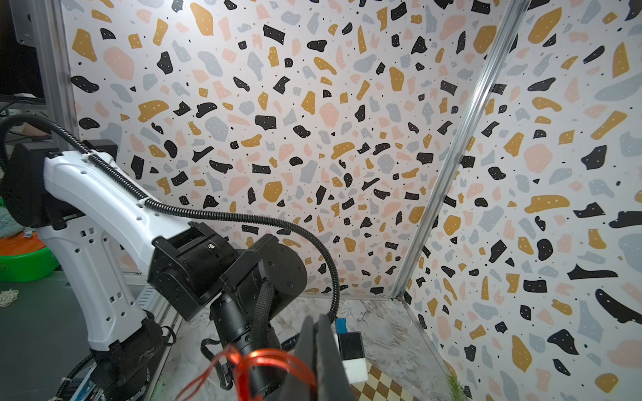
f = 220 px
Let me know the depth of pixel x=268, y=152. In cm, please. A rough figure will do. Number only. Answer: 64
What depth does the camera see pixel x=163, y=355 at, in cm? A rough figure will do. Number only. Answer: 49
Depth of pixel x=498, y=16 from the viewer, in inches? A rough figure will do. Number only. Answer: 24
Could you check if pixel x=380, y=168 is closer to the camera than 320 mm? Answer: no
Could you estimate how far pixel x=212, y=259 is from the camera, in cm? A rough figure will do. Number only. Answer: 26
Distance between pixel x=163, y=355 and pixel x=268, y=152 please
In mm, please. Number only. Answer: 509
